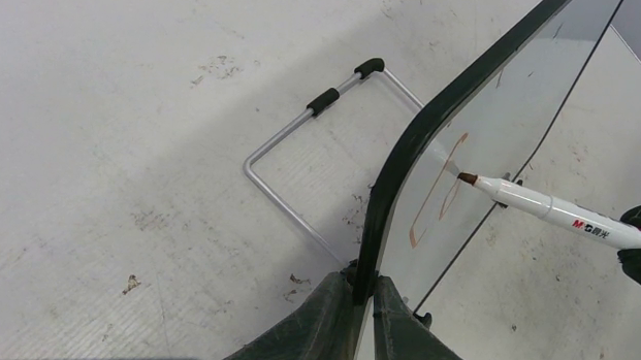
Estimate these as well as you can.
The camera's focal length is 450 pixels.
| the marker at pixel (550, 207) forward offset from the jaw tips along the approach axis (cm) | 3 |
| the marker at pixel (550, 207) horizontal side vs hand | right |
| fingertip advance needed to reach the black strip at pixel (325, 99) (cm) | 21 |
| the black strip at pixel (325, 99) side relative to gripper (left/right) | left |
